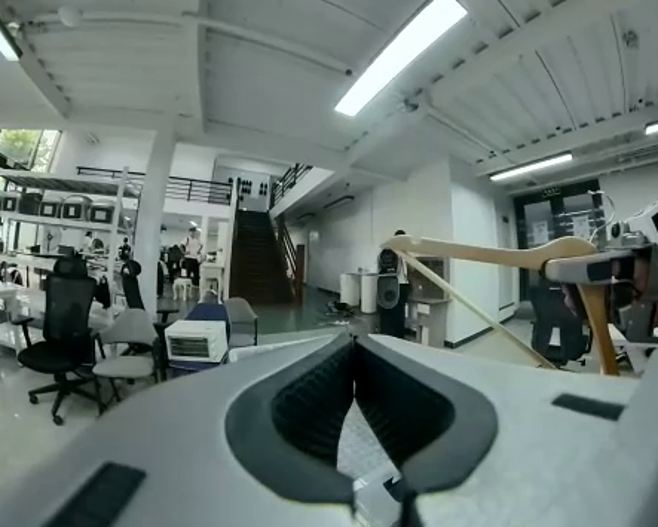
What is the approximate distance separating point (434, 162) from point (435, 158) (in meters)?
0.074

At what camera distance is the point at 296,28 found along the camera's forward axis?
1.069 m

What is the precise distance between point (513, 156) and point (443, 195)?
1266 millimetres

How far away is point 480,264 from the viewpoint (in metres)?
3.106

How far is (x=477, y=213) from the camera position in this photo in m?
3.083

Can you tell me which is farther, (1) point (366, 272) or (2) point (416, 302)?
(1) point (366, 272)

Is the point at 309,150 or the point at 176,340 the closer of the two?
the point at 176,340

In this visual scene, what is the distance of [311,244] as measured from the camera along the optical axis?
6206 mm

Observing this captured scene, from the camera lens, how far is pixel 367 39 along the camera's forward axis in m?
1.123

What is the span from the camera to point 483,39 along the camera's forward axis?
897 mm

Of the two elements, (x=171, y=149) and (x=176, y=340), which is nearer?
(x=176, y=340)

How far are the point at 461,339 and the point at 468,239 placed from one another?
4.838ft

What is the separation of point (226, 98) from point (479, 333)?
4667mm

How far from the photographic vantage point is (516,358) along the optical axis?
7.135 ft

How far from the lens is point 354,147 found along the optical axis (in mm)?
2817

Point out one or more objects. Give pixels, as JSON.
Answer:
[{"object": "hanger", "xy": [493, 254]}]

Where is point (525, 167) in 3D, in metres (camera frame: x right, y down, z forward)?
(2.618, -1.209, 2.163)

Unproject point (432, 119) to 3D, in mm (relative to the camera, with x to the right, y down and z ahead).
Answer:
(1164, -1601, 2025)
